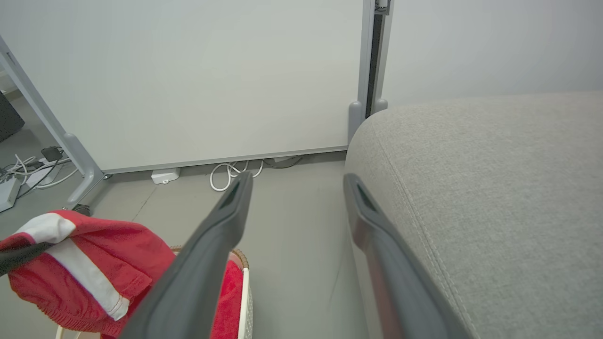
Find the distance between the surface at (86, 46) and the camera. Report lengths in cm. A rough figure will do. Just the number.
58
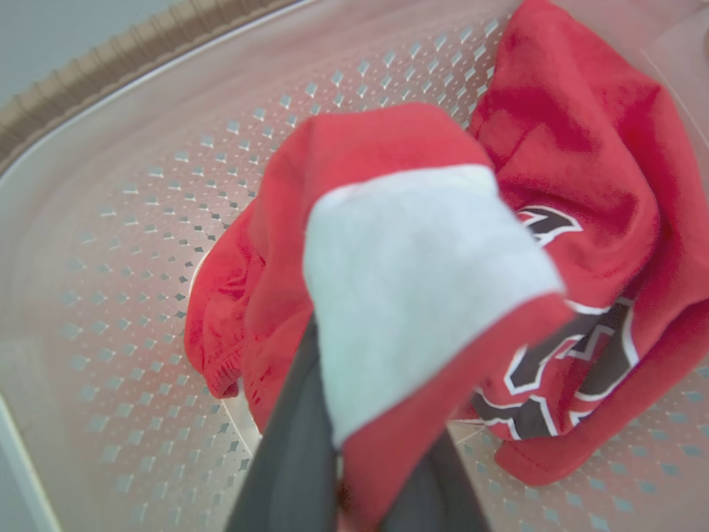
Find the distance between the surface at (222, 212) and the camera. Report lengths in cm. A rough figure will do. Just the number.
18
